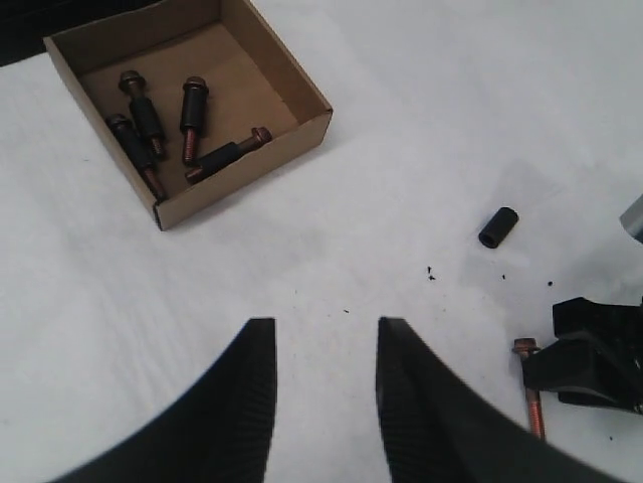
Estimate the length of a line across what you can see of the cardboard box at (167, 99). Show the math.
Real size ≈ 14.9 cm
Opposite edges: (102, 141), (274, 33)
Apparent size = √((274 - 102)² + (141 - 33)²) = 203 px
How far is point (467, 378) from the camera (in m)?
0.365
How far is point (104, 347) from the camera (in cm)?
32.5
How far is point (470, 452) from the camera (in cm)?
6.6
